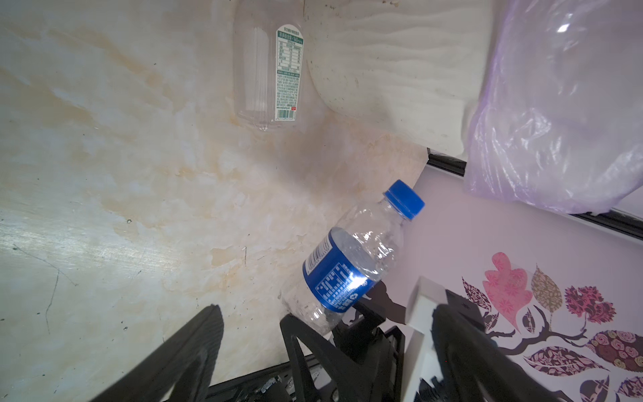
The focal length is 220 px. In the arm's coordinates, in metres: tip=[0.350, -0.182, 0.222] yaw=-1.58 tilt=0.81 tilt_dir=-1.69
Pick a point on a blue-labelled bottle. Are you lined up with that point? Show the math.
Blue-labelled bottle: pixel (347, 268)
Spot straight below the gripper: (164, 165)
Offset right in the picture ≈ 0.057 m
Offset up in the picture ≈ -0.040 m
Picture right, in the arm's axes = (cos(yaw), sin(yaw)) = (cos(-1.58), sin(-1.58)) = (-0.009, -1.000)
Picture up, in the arm's axes = (-sin(yaw), cos(yaw)) = (1.000, -0.009)
Move = offset right · picture right + offset up · picture up = 0.057 · (-0.009, -1.000) + (-0.040) · (1.000, -0.009) = (-0.041, -0.057) m
Goal = tip + move = (0.350, -0.182) + (-0.041, -0.057) = (0.309, -0.239) m
Length of the move = √((-0.041)² + (-0.057)²) = 0.070 m
Lined up (within 0.02 m)? 0.070 ≥ 0.02, so no
